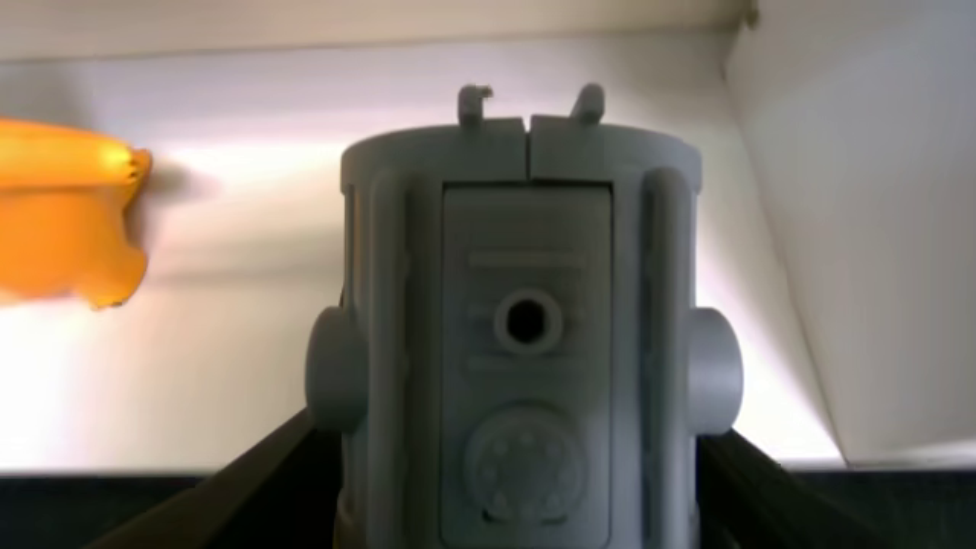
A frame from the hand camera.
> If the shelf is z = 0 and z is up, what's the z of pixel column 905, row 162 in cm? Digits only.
5.3
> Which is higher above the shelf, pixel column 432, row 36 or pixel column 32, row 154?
pixel column 32, row 154
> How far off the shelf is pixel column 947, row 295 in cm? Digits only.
4.7
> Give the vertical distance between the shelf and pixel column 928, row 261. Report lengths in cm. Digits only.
4.7
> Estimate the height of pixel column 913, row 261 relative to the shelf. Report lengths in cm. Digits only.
4.2
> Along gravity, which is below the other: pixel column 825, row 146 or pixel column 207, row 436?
pixel column 207, row 436
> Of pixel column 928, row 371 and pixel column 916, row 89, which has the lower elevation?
pixel column 928, row 371
